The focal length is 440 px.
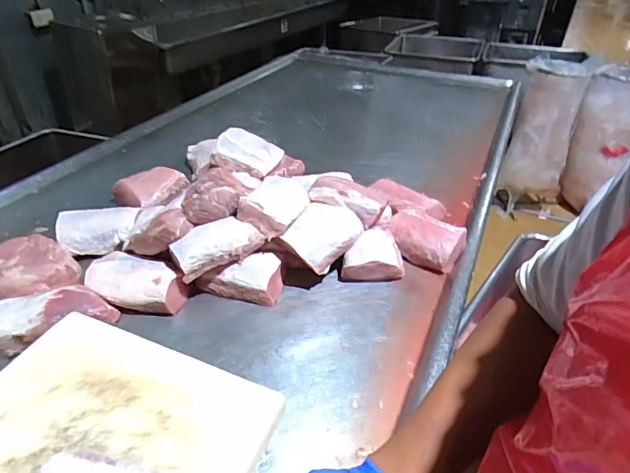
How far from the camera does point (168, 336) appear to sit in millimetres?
767

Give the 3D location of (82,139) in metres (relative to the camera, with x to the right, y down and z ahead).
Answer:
(-1.067, -0.445, 2.013)

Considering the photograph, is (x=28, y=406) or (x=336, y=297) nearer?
(x=28, y=406)

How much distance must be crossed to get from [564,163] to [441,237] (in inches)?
81.36

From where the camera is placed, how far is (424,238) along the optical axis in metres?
0.934

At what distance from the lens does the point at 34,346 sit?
1.689ft

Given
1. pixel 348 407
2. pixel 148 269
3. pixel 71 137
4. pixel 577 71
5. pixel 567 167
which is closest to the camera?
pixel 348 407

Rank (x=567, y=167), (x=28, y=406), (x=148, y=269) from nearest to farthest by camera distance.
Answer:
(x=28, y=406) < (x=148, y=269) < (x=567, y=167)

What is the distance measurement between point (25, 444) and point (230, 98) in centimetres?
165.9

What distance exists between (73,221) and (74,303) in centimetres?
26.9

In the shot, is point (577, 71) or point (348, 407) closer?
point (348, 407)

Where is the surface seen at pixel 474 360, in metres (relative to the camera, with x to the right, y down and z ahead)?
(0.135, 0.105, 0.380)

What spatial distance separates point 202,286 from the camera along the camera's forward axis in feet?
2.819

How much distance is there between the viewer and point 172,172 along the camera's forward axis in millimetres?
1175

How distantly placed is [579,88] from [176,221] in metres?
2.367

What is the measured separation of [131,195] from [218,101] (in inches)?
34.53

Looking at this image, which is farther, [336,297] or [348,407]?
[336,297]

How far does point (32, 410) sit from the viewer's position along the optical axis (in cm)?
45.3

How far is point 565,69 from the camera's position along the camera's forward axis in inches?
92.40

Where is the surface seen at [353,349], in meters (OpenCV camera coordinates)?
(0.064, 0.190, 0.745)

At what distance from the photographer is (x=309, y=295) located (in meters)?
0.852

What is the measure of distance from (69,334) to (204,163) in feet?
2.573

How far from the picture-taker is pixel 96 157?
4.415ft
